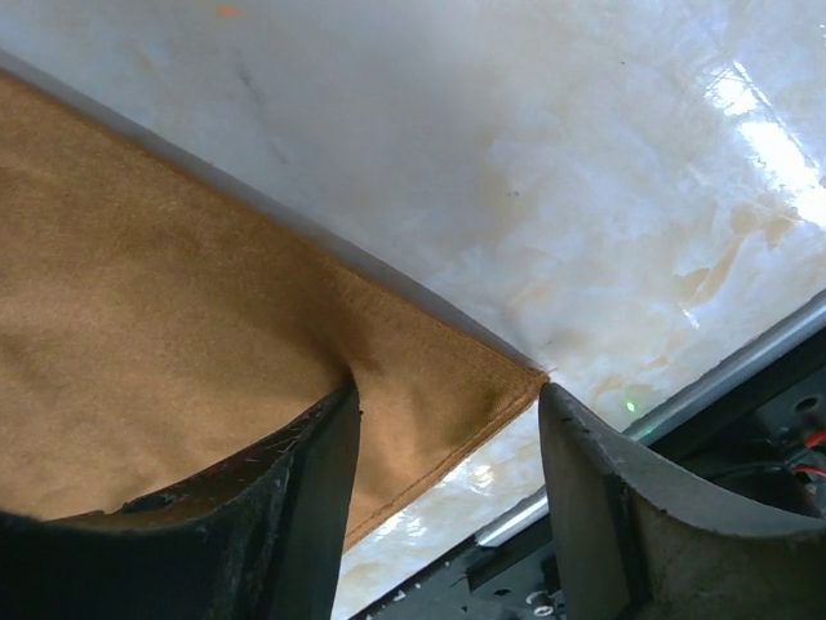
For the napkin at pixel (111, 286), what's the left/right correction for the gripper?
Left 0.070 m
distance from camera to the napkin at pixel (111, 286)?
0.117 m
